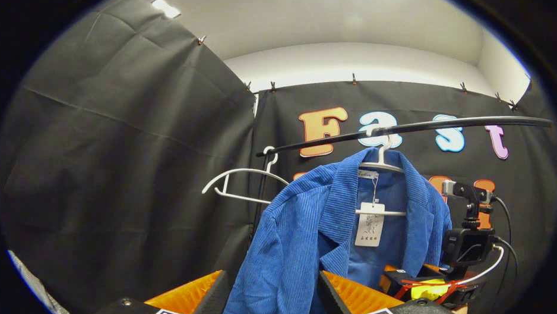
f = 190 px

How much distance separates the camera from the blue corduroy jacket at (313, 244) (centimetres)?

Around 25.6 cm.

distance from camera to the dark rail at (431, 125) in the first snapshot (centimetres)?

Around 27.0 cm.

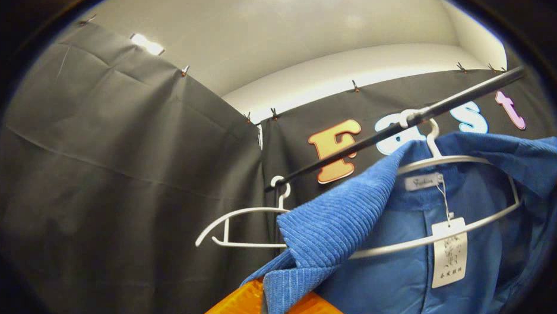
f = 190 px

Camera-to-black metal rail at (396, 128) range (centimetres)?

Around 24.2 cm.

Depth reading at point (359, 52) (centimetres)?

Around 176.1 cm.

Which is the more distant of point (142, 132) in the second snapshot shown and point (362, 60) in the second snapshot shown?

Point (362, 60) in the second snapshot shown.

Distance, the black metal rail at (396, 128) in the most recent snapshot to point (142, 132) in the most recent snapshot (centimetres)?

Around 69.8 cm.

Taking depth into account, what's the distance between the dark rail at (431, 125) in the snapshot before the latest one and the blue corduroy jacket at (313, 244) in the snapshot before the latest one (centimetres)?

Around 32.8 cm.

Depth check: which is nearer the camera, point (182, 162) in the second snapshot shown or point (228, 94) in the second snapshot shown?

Point (182, 162) in the second snapshot shown.

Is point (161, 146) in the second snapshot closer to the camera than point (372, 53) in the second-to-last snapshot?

Yes.

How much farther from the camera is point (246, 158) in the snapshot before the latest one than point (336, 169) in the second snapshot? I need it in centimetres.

29.5 cm.

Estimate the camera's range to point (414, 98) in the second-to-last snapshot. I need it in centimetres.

Around 83.7 cm.

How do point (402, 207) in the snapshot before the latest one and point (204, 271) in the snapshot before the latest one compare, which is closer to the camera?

Point (402, 207) in the snapshot before the latest one.

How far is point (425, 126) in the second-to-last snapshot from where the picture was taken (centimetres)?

Around 27.5 cm.

